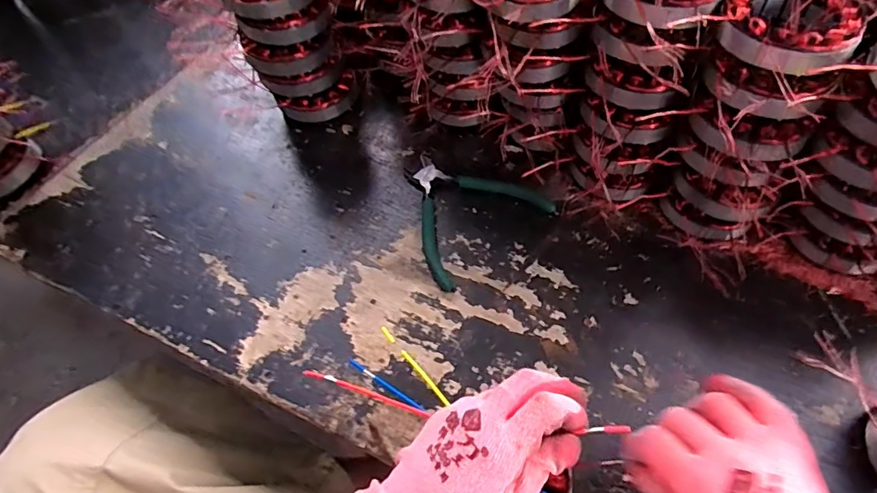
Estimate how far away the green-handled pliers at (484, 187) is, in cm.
46.9
